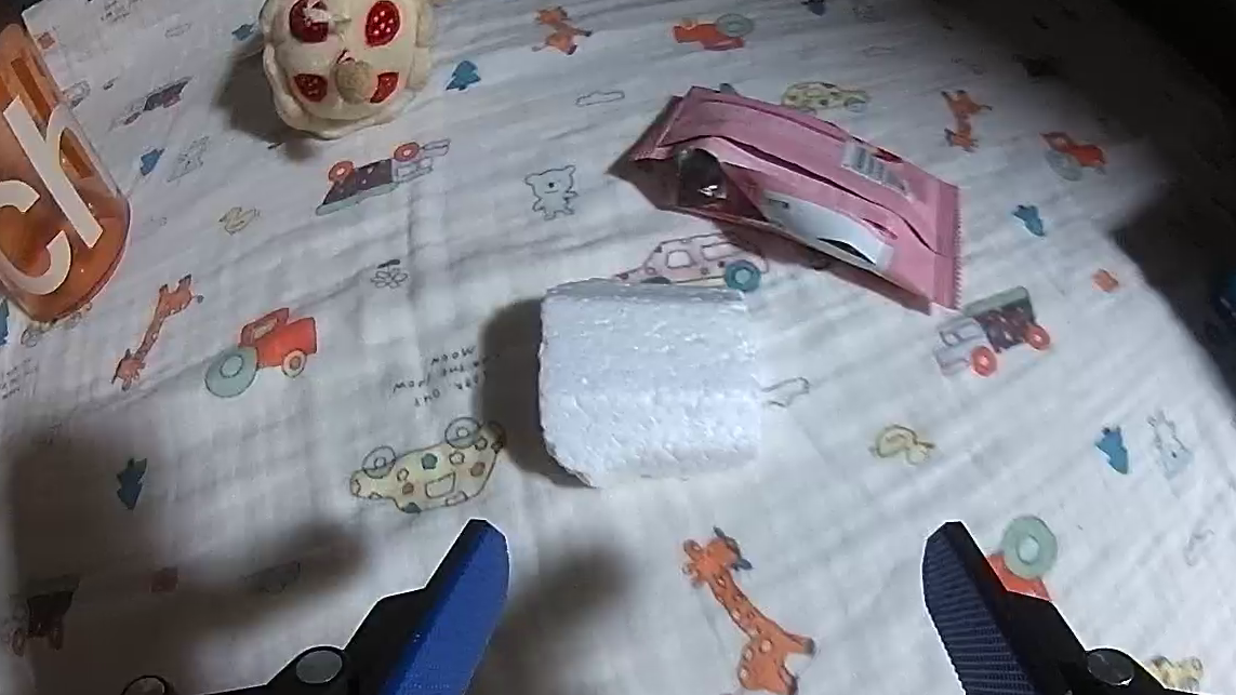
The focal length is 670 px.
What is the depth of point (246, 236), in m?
0.218
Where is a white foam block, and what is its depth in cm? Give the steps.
Location: (648, 373)
Edges: (540, 383), (759, 383)
Apparent size = 759 - 540 = 219 px
Actual size ~ 6.0 cm
Depth = focal length * actual size / apparent size = 670 * 6.0 / 219 = 18.4 cm
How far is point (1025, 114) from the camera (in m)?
0.315
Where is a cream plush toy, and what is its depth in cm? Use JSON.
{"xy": [347, 22], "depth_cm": 20.0}
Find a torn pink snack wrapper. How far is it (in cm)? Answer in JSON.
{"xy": [751, 163], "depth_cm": 23.3}
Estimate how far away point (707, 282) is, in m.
0.230
